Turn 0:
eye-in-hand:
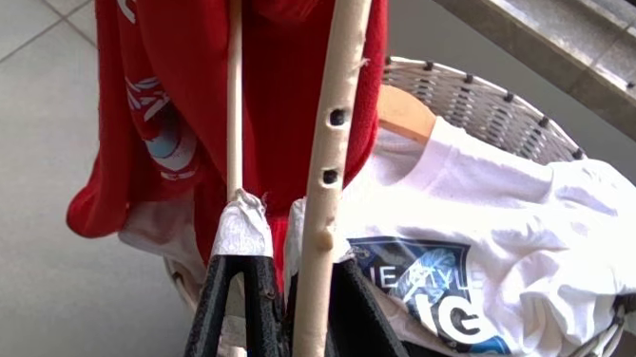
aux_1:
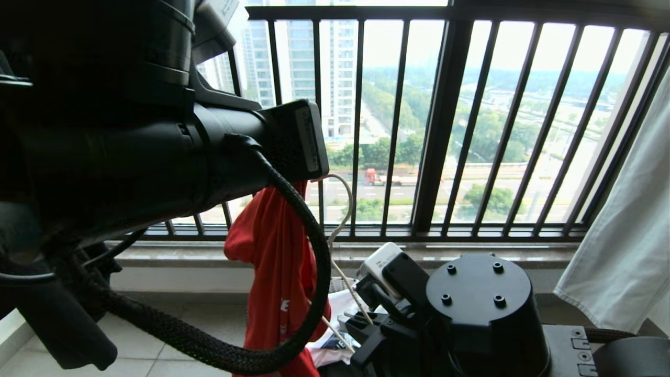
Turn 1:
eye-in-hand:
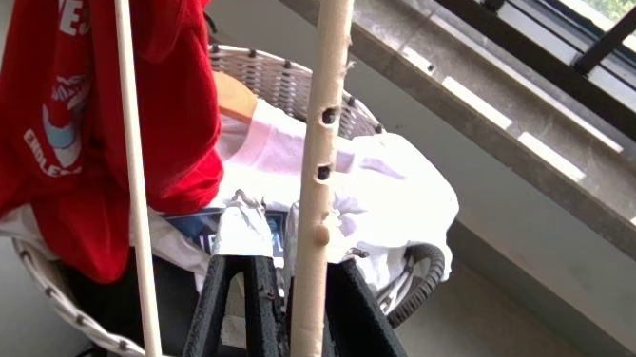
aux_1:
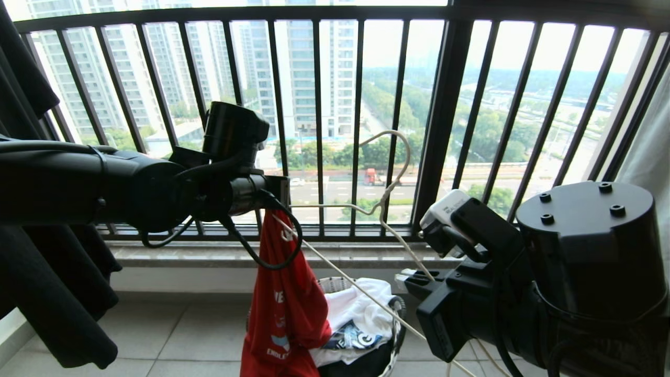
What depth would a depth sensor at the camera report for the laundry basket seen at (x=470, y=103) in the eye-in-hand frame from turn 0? 62.7 cm.
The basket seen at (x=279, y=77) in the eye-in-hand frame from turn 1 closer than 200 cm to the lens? Yes.
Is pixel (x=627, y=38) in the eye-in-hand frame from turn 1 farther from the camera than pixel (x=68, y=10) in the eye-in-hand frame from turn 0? No.
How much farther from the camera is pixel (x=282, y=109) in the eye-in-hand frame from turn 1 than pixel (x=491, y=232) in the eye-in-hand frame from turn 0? 17.5 cm.
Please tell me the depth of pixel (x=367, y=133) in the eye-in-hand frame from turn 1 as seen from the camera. 66.3 cm.
